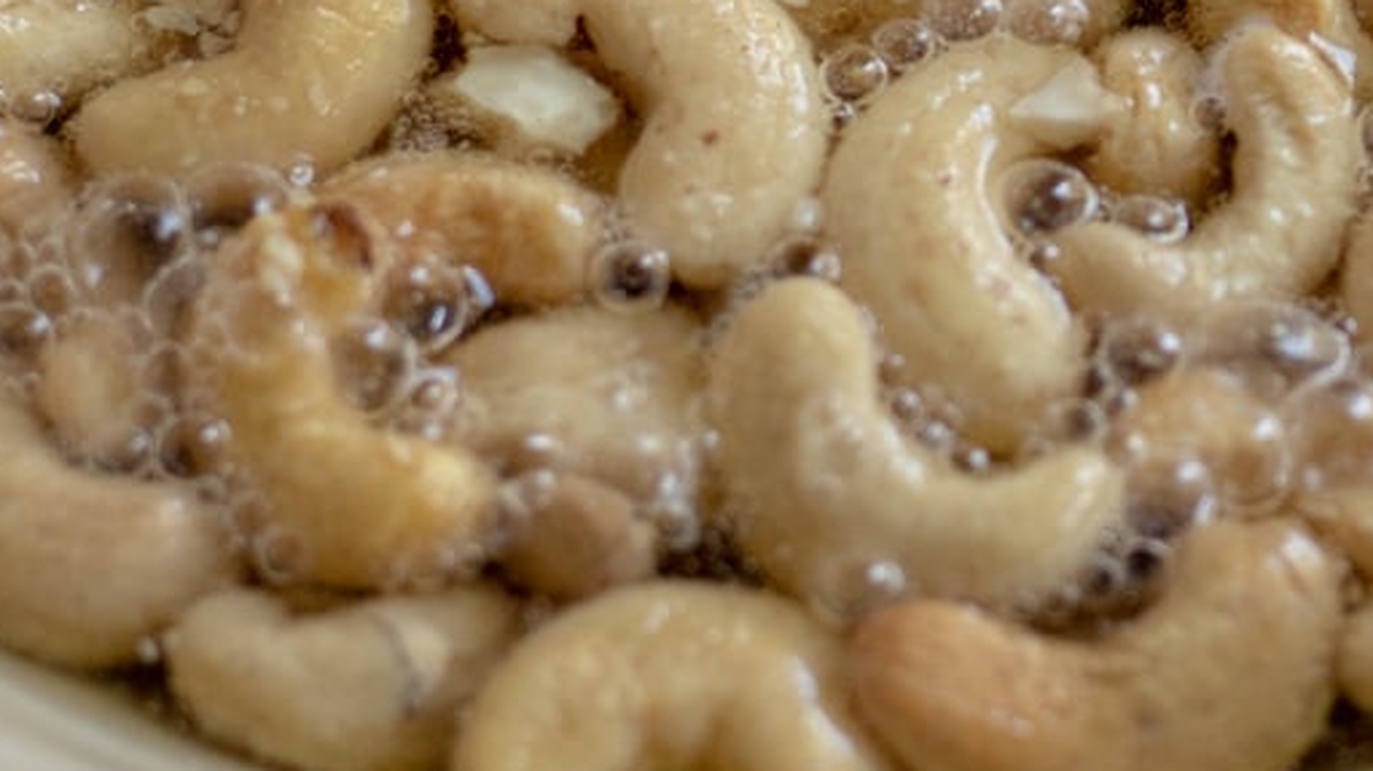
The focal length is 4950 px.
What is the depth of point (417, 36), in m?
0.309
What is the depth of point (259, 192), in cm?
30.2
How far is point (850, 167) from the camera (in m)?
0.301
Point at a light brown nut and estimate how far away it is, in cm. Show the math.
Position in the image: (1116, 686)
Opposite edges: (877, 732), (1328, 648)
Size in the image = √((1328 − 877)² + (732 − 648)²) = 459 px
Actual size ≈ 2.6 cm
Distance from the camera = focal length × actual size / size in the image = 4950 × 2.6 / 459 = 28.0 cm
